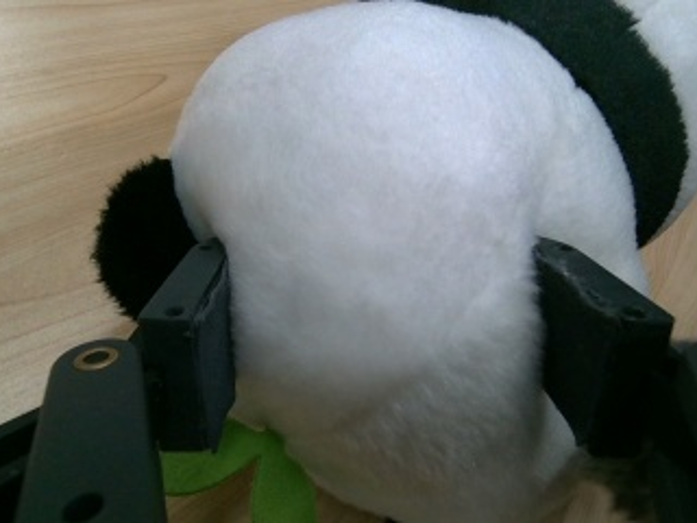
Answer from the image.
Question: Tell me which of the point at (94, 116) and the point at (208, 397) sits nearer to the lens.
Answer: point at (208, 397)

Question: The point at (610, 40) is less than 60 mm from camera, true? Answer yes or no.
Answer: no

Question: Check which of the point at (101, 112) and the point at (430, 101) is farther from the camera.
Answer: point at (101, 112)

